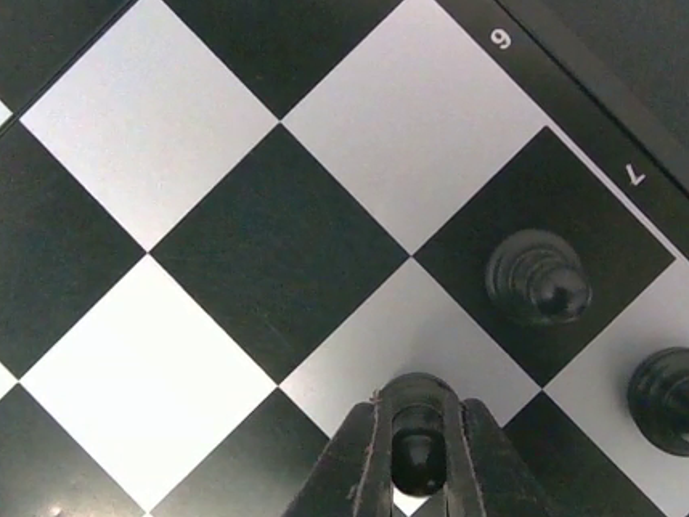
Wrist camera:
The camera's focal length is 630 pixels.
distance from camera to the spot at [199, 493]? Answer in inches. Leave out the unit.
4.4
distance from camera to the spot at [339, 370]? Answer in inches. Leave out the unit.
4.3
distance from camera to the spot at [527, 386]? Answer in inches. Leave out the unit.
4.1
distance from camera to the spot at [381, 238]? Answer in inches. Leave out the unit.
4.2
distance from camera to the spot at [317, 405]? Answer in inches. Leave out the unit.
4.3
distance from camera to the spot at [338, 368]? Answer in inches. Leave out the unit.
4.3
